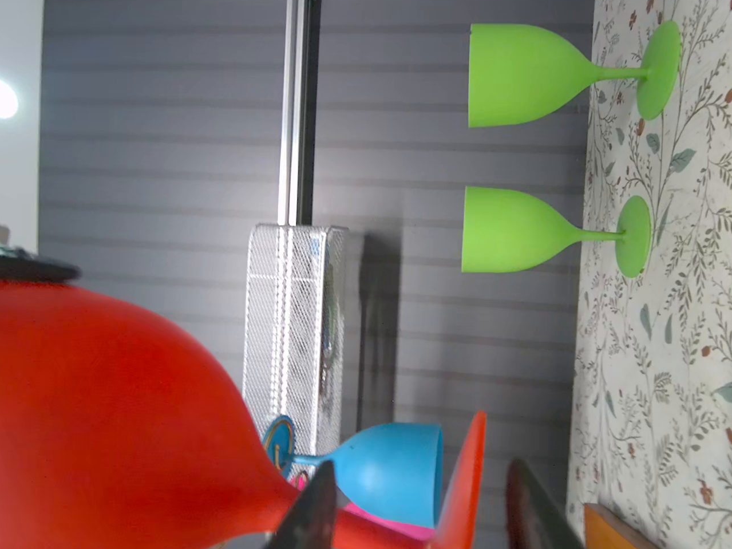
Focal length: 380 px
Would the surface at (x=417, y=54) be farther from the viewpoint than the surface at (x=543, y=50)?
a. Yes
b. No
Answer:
a
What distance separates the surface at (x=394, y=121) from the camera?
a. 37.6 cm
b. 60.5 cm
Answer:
b
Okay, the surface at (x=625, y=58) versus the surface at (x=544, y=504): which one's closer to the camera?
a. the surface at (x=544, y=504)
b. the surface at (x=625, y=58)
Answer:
a
